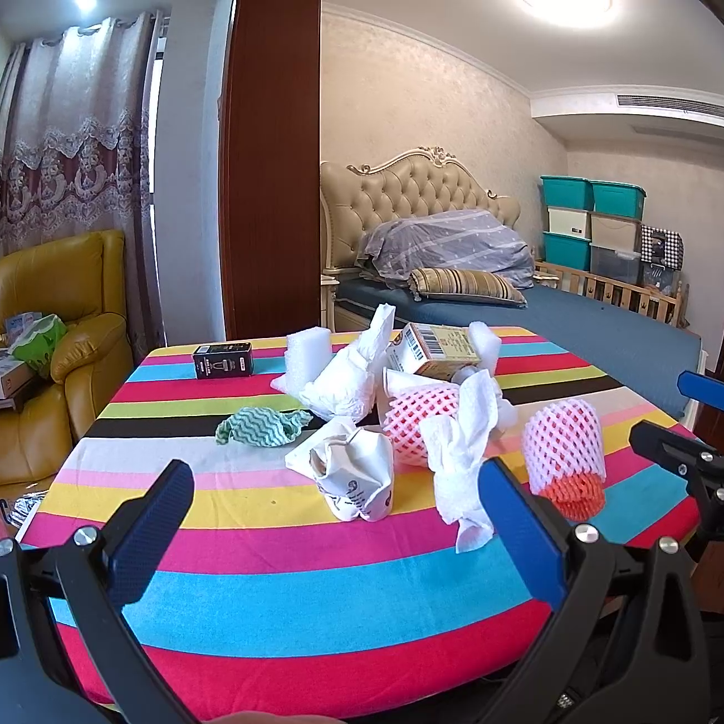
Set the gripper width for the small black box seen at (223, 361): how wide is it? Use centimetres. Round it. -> 5 cm.
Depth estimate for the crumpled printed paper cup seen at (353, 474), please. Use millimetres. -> 217 mm.
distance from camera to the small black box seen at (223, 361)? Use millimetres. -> 461 mm.
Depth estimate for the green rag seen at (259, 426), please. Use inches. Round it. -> 12 in.
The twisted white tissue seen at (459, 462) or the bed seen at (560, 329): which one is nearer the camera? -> The twisted white tissue.
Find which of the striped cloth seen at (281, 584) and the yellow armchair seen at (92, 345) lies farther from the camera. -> The yellow armchair.
